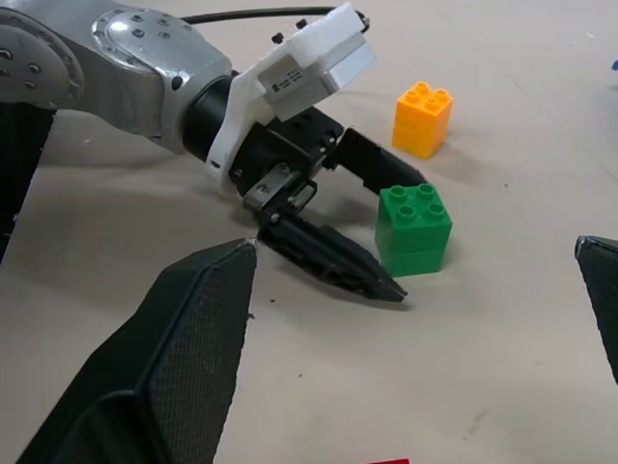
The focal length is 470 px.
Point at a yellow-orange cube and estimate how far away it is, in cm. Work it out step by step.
Pixel: (424, 116)
Edges: (413, 155), (429, 86)
Span in the image = sqrt((429 - 413)^2 + (155 - 86)^2) = 71 px
Real span: about 4.9 cm
Distance from the camera = focal length * real span / span in the image = 470 * 4.9 / 71 = 32.4 cm
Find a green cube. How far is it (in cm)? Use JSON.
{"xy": [413, 229], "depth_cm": 22.4}
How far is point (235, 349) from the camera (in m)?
0.085
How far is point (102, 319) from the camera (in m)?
0.208
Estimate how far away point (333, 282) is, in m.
0.232
